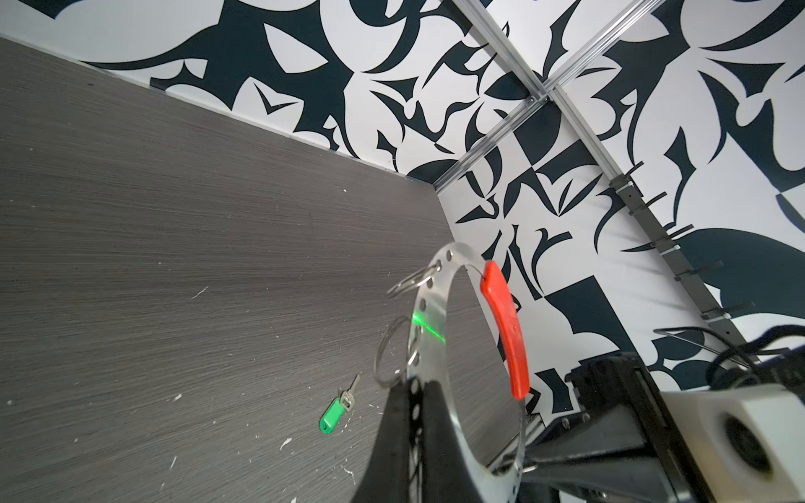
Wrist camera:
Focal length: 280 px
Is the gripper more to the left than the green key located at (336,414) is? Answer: no
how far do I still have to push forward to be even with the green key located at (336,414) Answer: Estimated 20.2 cm.
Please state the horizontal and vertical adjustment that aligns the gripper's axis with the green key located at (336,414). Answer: It's 11.0 cm to the left and 31.1 cm down in the gripper's frame.
